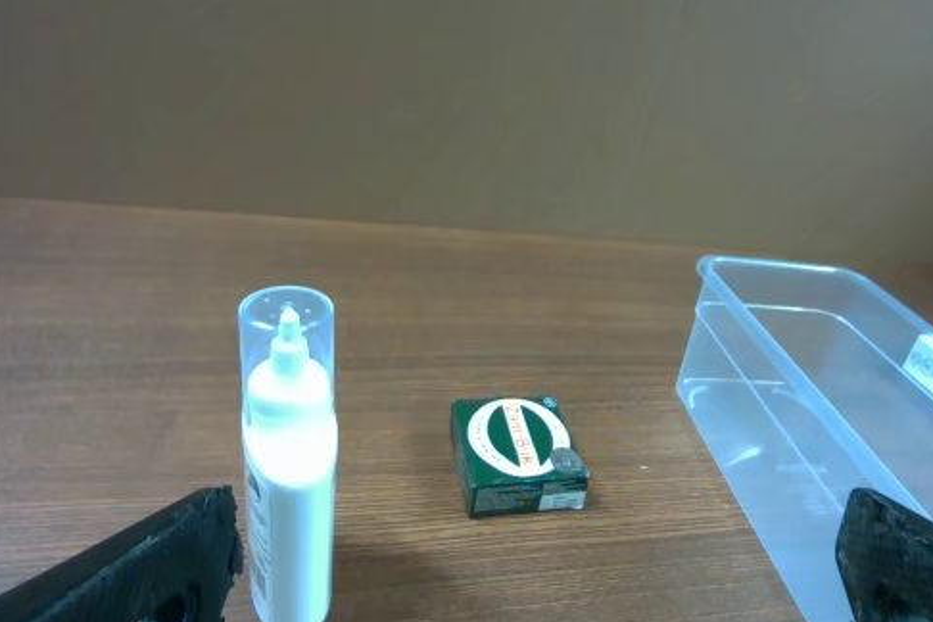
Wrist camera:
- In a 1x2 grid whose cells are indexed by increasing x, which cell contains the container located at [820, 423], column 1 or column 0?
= column 1
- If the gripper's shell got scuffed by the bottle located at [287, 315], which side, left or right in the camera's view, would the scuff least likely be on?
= right
